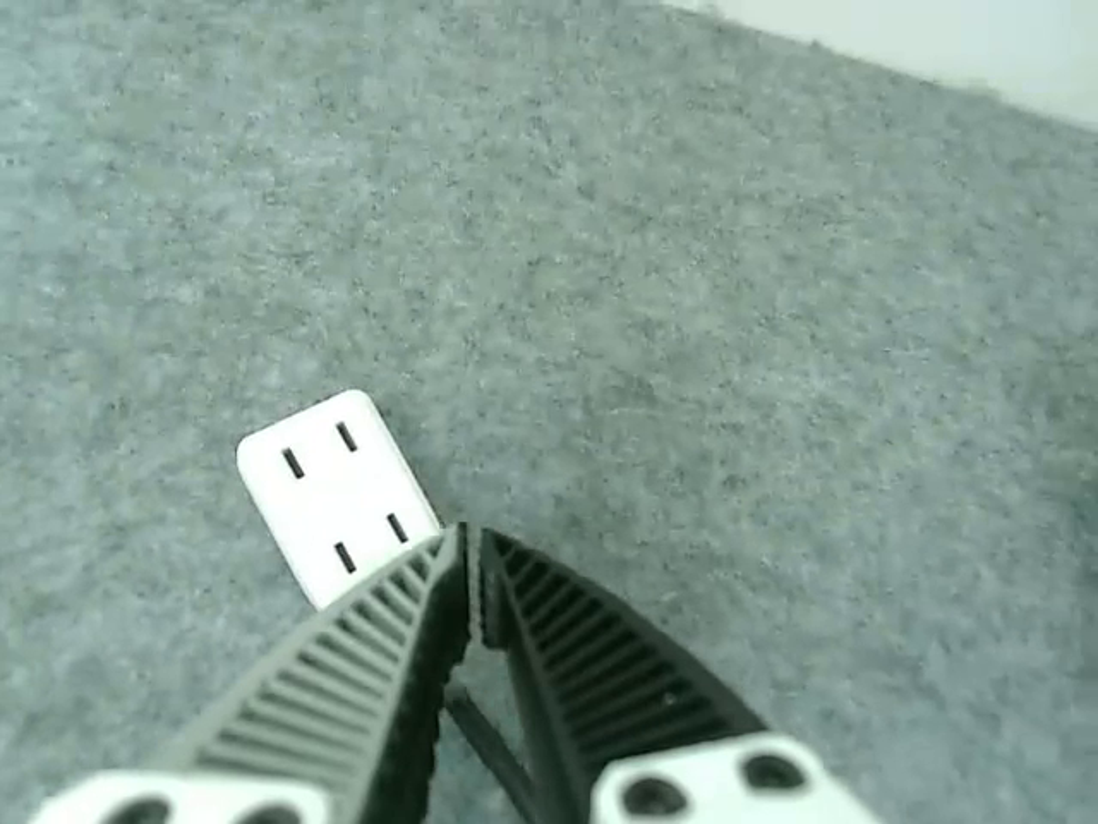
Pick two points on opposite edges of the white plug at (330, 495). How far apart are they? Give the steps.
Real size ≈ 3.1 cm
Edge pixels: (269, 530), (401, 457)
Apparent size = √((401 − 269)² + (530 − 457)²) = 151 px
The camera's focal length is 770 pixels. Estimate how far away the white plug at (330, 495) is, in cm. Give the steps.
Distance = focal length × real size / apparent size = 770 × 3.1 / 151 = 15.8 cm
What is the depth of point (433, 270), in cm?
22.1
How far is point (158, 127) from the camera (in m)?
0.219
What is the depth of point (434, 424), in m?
0.199
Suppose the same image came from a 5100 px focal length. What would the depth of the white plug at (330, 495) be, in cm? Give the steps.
Distance = focal length × real size / apparent size = 5100 × 3.1 / 151 = 104.7 cm
